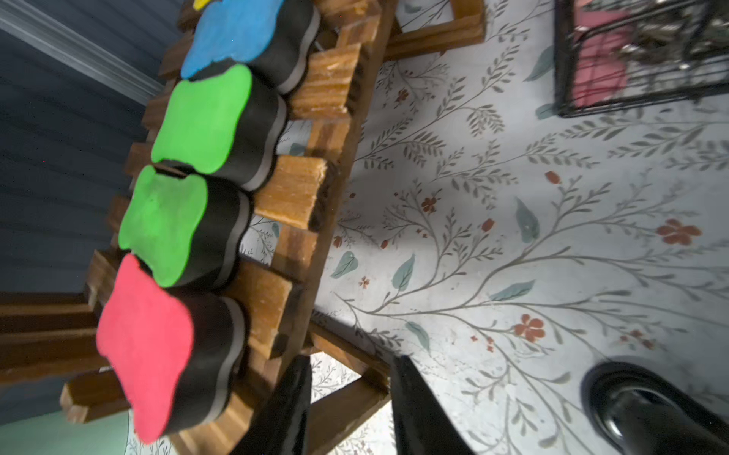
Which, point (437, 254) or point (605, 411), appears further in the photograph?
point (437, 254)

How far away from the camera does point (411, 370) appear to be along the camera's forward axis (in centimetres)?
8.3

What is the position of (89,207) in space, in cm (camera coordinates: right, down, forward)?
(-54.6, -3.1, 53.0)

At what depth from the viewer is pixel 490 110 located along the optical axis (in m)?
0.21

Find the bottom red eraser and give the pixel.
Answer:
(144, 342)

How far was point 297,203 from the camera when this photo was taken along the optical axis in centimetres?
8.7

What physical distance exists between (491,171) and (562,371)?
0.13m

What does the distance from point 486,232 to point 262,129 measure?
0.568 ft

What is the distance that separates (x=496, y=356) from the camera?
0.573ft

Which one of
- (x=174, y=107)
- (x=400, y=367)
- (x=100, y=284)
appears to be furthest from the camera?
(x=100, y=284)

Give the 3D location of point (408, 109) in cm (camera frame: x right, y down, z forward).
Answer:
(5.6, -10.7, 25.6)

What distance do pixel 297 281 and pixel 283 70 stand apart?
0.240 feet

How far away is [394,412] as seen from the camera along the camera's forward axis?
9.1cm

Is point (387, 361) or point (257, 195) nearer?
point (257, 195)

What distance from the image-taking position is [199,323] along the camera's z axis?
7.8cm

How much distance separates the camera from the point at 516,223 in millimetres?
185

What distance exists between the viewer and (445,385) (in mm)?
186

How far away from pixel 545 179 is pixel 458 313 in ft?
0.36
